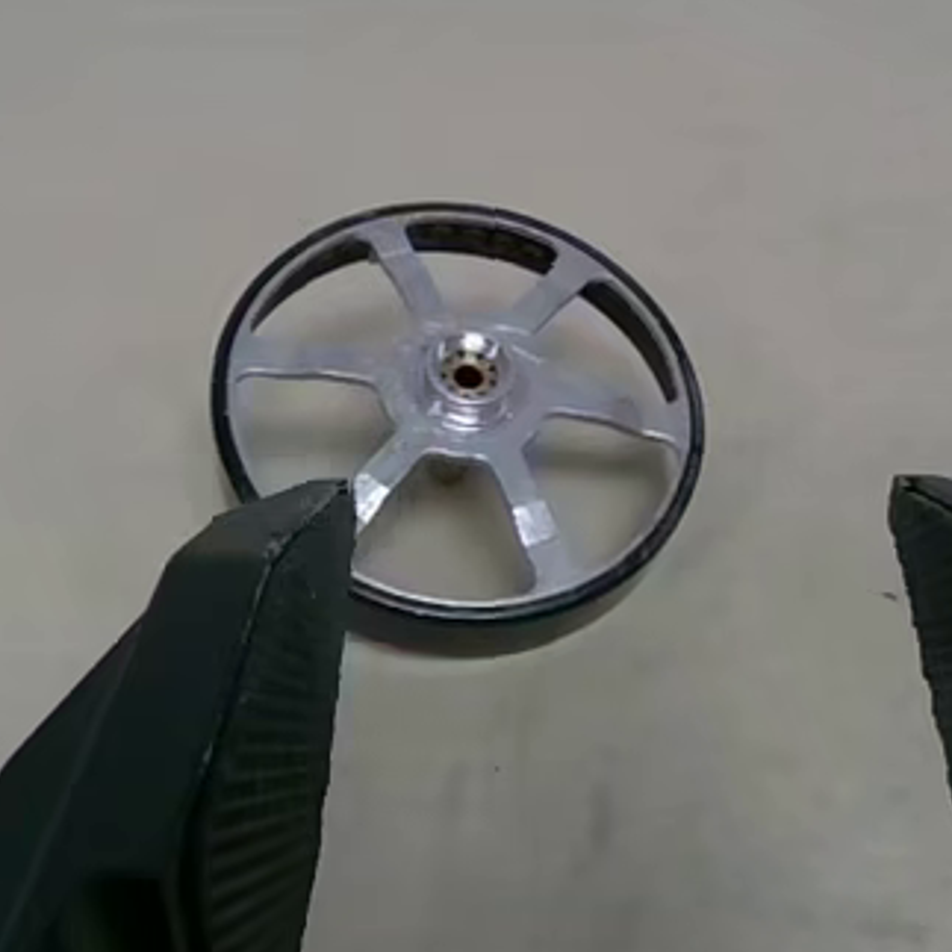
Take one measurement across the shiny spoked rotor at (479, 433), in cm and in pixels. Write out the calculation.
Actual size ≈ 7.1 cm
Opposite edges: (298, 243), (624, 584)
Size in the image = √((624 − 298)² + (584 − 243)²) = 472 px
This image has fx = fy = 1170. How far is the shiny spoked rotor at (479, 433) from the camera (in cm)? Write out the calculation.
Depth = focal length × actual size / size in the image = 1170 × 7.1 / 472 = 17.6 cm
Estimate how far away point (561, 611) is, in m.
0.15
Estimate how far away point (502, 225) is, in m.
0.19
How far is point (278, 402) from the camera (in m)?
0.19
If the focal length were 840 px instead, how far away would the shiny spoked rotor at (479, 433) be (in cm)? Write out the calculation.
Depth = focal length × actual size / size in the image = 840 × 7.1 / 472 = 12.6 cm
